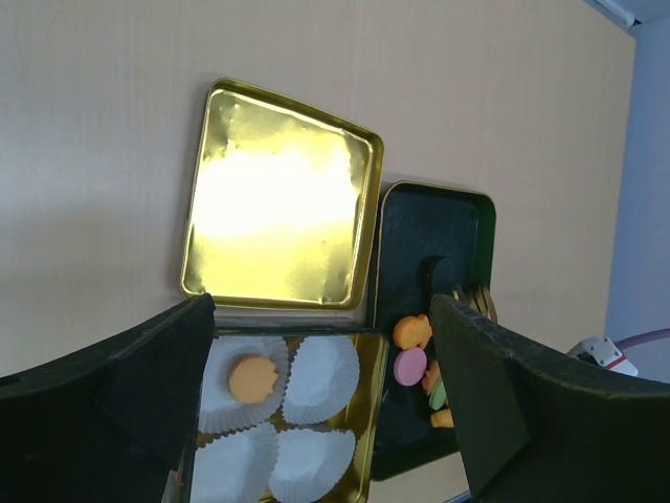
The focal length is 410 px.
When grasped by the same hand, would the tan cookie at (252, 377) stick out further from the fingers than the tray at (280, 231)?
no
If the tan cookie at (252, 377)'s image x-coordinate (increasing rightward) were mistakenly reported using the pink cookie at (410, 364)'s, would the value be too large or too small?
too large
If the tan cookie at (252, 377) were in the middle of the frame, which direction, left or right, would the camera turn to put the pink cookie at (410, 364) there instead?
right
